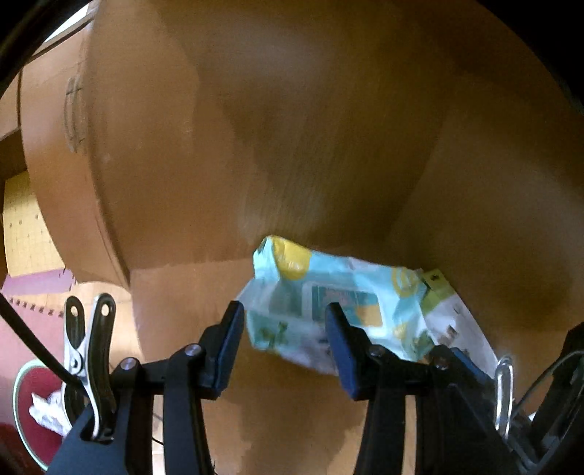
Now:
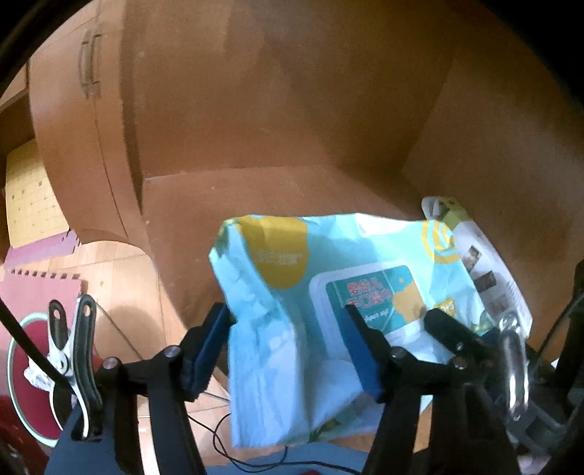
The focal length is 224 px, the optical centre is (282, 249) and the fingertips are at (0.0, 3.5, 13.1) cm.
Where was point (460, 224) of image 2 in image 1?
[440, 303]
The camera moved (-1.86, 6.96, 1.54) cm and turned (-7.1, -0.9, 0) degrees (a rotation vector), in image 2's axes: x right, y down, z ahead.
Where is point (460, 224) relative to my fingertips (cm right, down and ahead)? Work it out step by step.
In image 1: (440, 303)
Lens distortion: too large to triangulate
Estimated depth ≈ 20.4 cm
Right of the camera ≈ 21.2 cm
Down from the camera ≈ -3.0 cm
From the fingertips = (right, down, depth) − fingertips = (21.2, -3.0, 20.4) − (0.0, 3.5, 13.1) = (21.2, -6.5, 7.3) cm
Would closing now pinch that exact spot? no
